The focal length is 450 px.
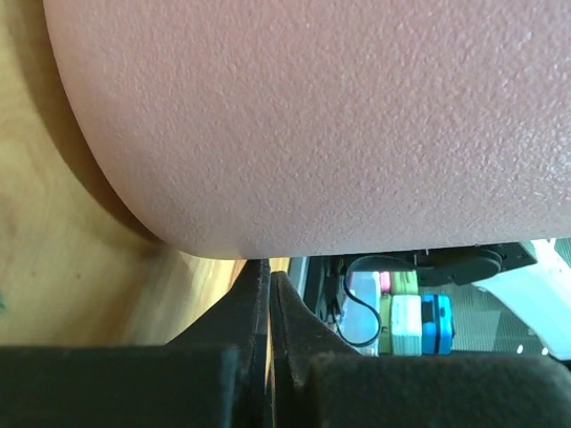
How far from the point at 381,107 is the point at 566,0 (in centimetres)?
3.0

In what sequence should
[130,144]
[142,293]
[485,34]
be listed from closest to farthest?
1. [485,34]
2. [130,144]
3. [142,293]

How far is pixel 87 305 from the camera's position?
0.334 ft

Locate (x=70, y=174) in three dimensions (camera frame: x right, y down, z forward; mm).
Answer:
(-47, -9, 98)

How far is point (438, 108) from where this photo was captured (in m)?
0.08

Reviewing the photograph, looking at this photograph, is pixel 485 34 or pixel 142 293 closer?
pixel 485 34

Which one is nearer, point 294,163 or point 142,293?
point 294,163

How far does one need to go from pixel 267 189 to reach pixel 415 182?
0.03 meters

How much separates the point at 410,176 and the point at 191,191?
46 millimetres

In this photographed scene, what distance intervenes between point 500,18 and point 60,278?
94 millimetres

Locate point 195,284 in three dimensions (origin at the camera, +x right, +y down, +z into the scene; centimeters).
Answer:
(-3.1, 2.4, 15.5)

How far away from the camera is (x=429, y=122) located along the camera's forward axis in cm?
8.0

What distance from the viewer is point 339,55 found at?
0.07m

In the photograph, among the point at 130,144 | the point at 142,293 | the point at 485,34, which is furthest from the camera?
the point at 142,293

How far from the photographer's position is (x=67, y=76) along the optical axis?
0.282 ft

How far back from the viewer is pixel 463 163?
0.09 m

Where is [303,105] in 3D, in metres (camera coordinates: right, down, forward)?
(0.003, -0.019, 0.081)

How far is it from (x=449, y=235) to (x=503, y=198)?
0.02 m

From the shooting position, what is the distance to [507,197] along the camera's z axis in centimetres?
9.2

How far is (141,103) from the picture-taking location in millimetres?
85

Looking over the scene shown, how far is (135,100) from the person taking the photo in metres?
0.08

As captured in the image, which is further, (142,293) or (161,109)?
(142,293)

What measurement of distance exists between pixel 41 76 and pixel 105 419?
8.3 centimetres
